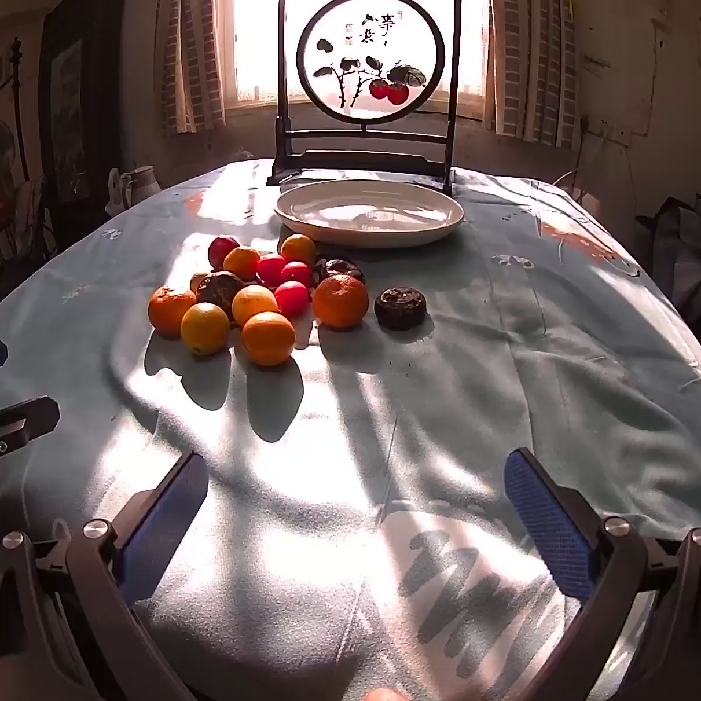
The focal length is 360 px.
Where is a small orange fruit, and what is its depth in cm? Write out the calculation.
Pixel: (341, 298)
Endpoints: (312, 301), (369, 301)
Span in pixels = 369 - 312 = 57 px
Physical span ≈ 4.5 cm
Depth = focal length × physical span / span in pixels = 360 × 4.5 / 57 = 28.4 cm
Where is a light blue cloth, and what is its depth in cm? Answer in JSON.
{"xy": [357, 549], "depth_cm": 13.5}
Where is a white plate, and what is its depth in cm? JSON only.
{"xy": [341, 212], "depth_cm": 49.0}
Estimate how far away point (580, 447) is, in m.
0.18
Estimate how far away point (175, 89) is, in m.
0.92
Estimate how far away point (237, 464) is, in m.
0.17
